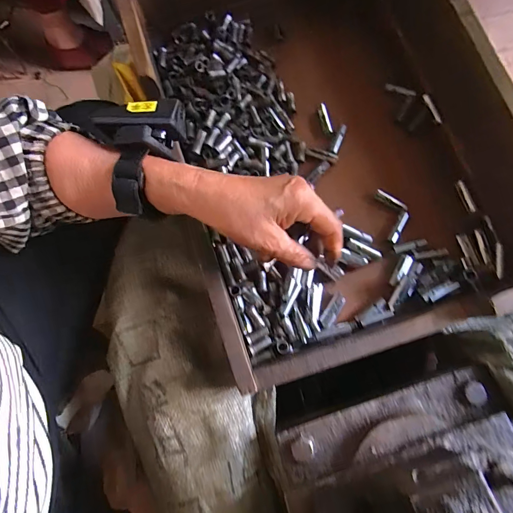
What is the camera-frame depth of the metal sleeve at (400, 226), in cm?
38.4
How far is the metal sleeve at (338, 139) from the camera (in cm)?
40.7
